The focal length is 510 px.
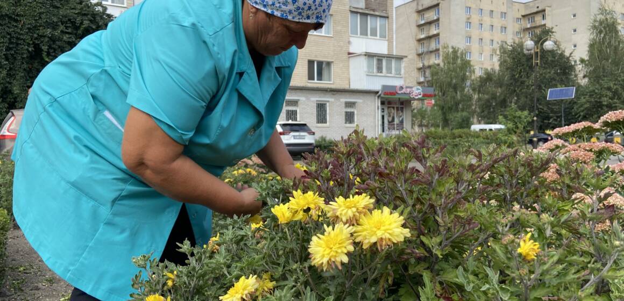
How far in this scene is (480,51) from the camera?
223ft

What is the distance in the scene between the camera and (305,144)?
20.4 meters

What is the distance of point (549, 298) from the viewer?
0.97 m

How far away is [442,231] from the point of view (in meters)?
1.02

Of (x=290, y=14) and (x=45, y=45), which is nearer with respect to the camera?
(x=290, y=14)

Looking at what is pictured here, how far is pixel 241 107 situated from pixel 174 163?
27 cm

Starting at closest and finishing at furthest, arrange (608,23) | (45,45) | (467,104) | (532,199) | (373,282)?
(373,282), (532,199), (45,45), (608,23), (467,104)

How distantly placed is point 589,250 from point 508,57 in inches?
1819

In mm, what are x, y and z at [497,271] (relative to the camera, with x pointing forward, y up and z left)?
(1021, -242, -373)

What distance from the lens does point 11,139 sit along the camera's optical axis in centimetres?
816

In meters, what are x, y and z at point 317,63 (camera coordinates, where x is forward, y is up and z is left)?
(27.83, 4.75, -0.31)

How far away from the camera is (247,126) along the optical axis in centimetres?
144

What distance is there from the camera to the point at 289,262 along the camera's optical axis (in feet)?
3.80

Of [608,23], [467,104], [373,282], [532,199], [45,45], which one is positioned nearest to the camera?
[373,282]

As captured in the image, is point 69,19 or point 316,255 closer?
point 316,255

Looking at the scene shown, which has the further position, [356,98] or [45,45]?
[356,98]

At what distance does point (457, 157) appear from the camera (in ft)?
4.18

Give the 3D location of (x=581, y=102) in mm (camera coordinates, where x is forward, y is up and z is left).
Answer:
(37156, 3474, -19645)

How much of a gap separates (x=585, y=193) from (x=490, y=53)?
72.5m

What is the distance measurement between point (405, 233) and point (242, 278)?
0.37m

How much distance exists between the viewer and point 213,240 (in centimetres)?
139

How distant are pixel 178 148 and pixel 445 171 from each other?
2.10 ft

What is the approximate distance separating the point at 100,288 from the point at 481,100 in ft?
160
